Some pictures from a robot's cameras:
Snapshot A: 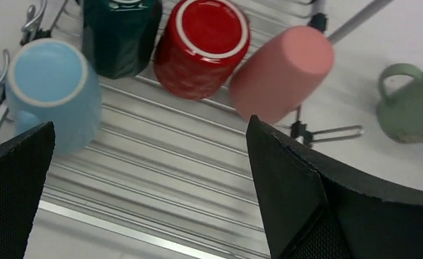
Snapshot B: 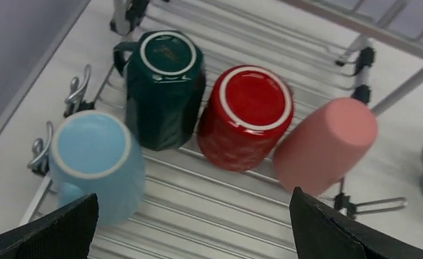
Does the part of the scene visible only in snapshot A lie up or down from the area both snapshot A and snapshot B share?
down

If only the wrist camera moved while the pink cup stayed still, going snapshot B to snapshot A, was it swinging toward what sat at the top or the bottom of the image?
the bottom

